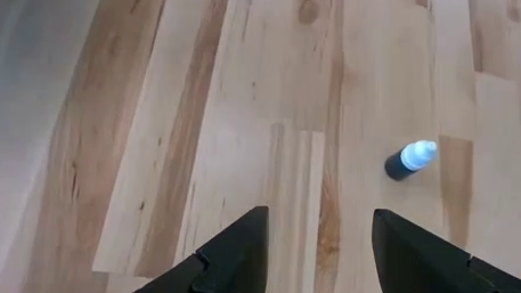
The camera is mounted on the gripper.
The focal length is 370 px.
Q1. side-to-side offset of the bottle @ <412, 159> from fingertips
a) 2.7in to the right
b) 2.7in to the left
A1. a

Q2. how far ahead along the gripper direction is the bottle @ <412, 159>
a) 2.4in
b) 3.6in
c) 8.1in
d) 5.4in
A2. d

